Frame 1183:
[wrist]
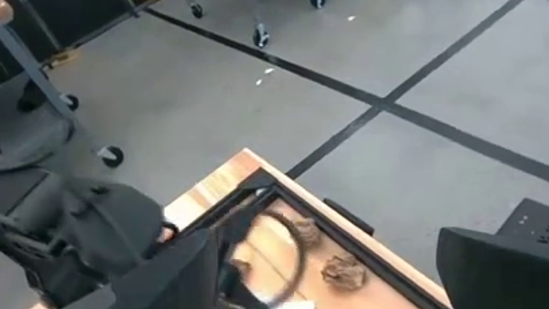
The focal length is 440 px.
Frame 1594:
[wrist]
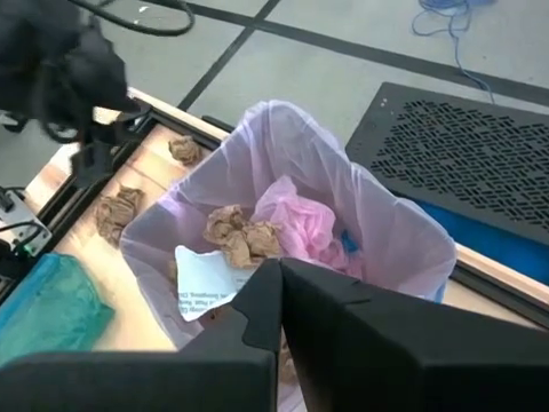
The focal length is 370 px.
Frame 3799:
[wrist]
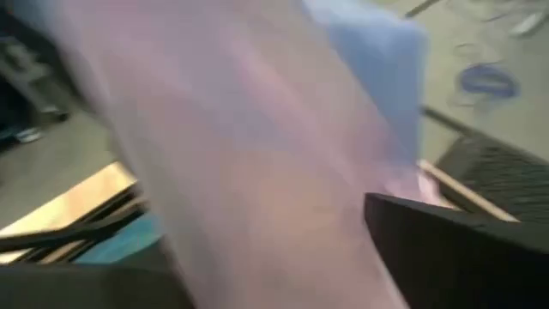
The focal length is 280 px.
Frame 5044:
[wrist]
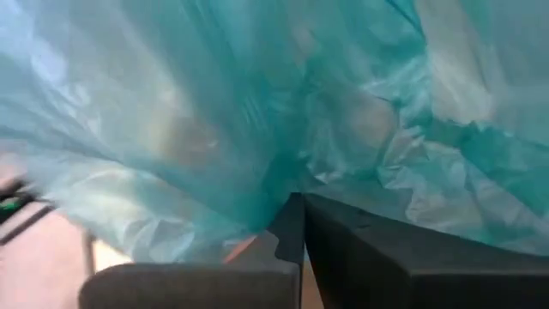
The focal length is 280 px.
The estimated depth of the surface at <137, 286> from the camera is 0.04 m.
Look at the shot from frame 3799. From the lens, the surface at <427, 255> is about 0.07 m away.
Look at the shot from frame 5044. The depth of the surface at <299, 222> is 0.08 m.
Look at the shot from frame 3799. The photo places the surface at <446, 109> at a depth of 1.60 m.
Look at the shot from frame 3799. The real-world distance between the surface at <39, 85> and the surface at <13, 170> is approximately 0.81 m.
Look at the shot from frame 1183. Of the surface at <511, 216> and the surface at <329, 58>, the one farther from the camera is the surface at <329, 58>.
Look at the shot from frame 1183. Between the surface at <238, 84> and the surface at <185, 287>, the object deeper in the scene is the surface at <238, 84>.
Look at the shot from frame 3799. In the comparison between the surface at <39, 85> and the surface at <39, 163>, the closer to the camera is the surface at <39, 163>.
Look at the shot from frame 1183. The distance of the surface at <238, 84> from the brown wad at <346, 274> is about 2.33 m.
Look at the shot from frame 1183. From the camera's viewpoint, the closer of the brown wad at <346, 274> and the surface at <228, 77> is the brown wad at <346, 274>.
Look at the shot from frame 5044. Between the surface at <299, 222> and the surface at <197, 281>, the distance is 0.05 m.
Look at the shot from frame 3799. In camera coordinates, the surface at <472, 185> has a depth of 0.68 m.
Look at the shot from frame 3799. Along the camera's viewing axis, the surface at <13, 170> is 1.79 m out.
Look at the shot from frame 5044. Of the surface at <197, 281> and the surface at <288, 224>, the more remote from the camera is the surface at <288, 224>.
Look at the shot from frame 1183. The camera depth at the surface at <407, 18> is 2.73 m.
